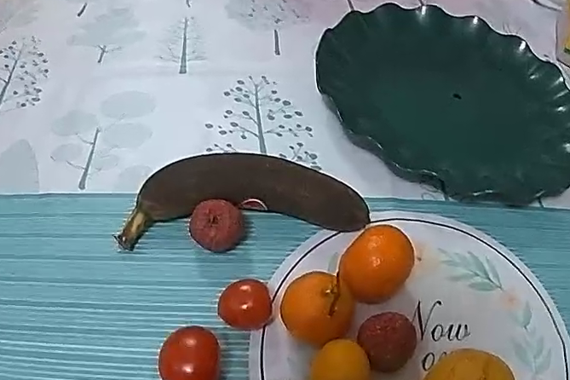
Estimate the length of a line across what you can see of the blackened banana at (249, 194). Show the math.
Actual size: about 13.0 cm
Opposite edges: (136, 204), (348, 186)
Apparent size = sqrt((348 - 136)^2 + (204 - 186)^2) = 213 px
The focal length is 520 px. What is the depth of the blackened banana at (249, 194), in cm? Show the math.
Distance = focal length * actual size / apparent size = 520 * 13.0 / 213 = 31.7 cm
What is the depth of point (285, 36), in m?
0.45
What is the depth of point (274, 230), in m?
0.33
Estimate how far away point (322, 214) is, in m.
0.32
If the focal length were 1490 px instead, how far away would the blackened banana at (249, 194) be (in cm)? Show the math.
Distance = focal length * actual size / apparent size = 1490 * 13.0 / 213 = 90.9 cm
